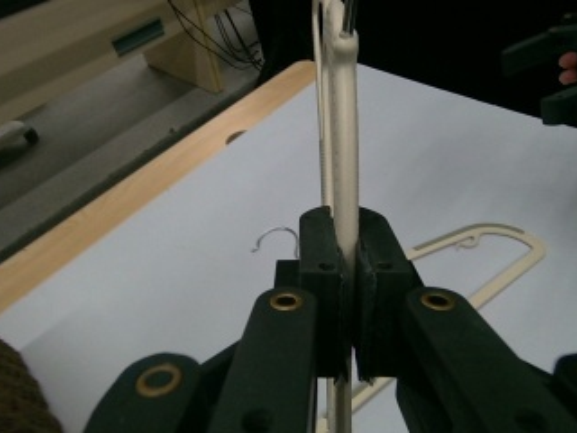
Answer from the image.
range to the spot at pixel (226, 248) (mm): 447
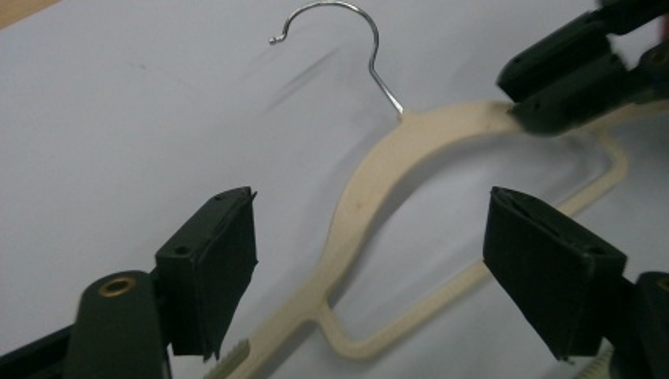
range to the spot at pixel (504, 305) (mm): 136
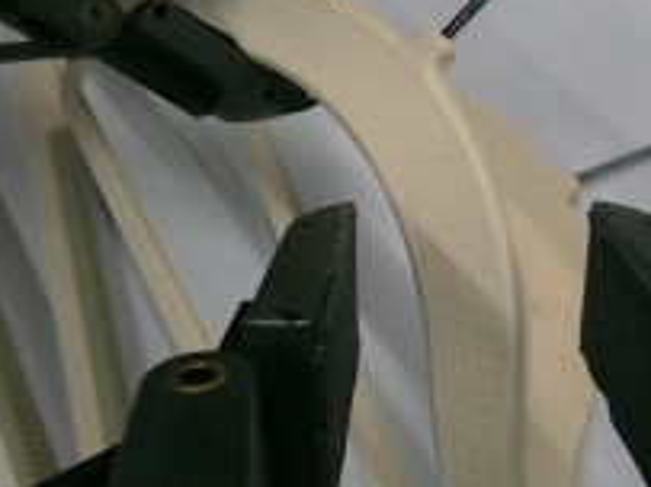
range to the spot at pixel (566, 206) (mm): 169
